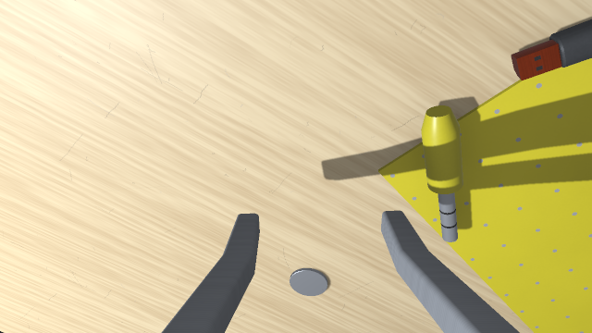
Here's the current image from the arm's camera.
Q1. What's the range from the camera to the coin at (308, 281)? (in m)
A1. 0.214 m

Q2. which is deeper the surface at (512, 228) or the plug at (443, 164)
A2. the surface at (512, 228)

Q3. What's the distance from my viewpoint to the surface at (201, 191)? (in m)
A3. 0.191 m

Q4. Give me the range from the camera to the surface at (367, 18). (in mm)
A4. 138 mm

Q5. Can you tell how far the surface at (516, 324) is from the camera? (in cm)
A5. 21.4 cm

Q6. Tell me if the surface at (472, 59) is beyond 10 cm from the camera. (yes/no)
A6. yes

